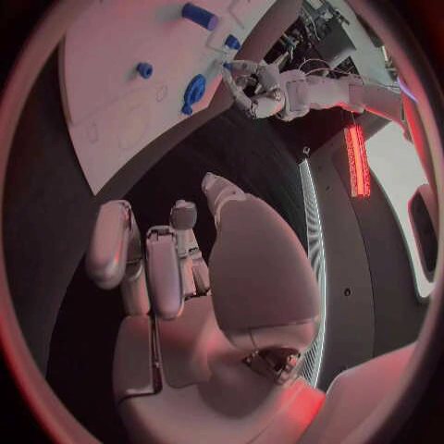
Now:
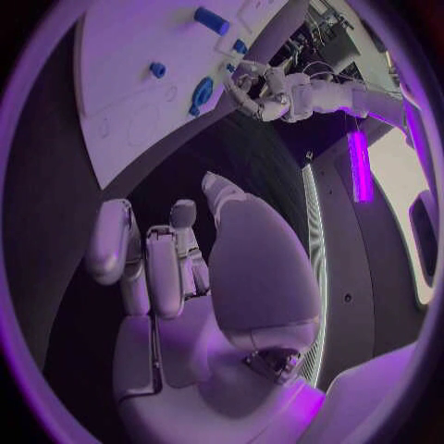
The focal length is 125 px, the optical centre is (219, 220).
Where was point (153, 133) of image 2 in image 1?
[144, 135]
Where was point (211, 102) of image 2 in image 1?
[204, 100]
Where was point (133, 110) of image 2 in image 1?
[122, 113]
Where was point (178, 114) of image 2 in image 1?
[170, 113]
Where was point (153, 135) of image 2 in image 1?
[144, 137]
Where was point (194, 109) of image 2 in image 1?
[187, 108]
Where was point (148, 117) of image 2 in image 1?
[138, 119]
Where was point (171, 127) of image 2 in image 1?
[164, 127]
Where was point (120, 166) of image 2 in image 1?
[112, 170]
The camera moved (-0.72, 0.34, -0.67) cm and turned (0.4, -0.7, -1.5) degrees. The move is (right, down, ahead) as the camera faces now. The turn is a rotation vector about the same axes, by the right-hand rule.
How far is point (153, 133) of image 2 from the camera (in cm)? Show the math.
Same point in image 1: (144, 135)
Lens distortion: too large to triangulate
Estimated depth: about 19.2 cm
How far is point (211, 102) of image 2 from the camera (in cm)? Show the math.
Same point in image 1: (204, 100)
Lens distortion: small
With the camera's turn undone = (204, 100) rotated by (-0.4, 0.7, 1.5) degrees = (209, 101)
Shift in x = 209 - 211 = -2 px, too small to triangulate
Estimated depth: about 31.6 cm
